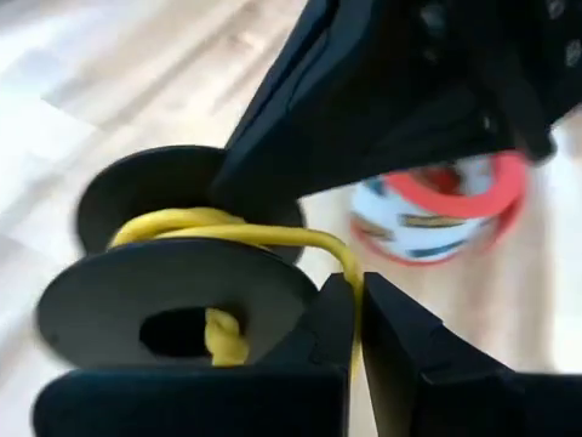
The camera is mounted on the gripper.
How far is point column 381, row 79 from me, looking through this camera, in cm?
roughly 8.4 cm
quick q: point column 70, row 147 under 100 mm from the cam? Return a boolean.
false
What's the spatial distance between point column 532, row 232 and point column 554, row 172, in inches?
roughly 2.9 in
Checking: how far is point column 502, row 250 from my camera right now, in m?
roughly 0.250 m
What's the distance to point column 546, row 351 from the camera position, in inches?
roughly 8.4 in
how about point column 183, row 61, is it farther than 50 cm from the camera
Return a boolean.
false
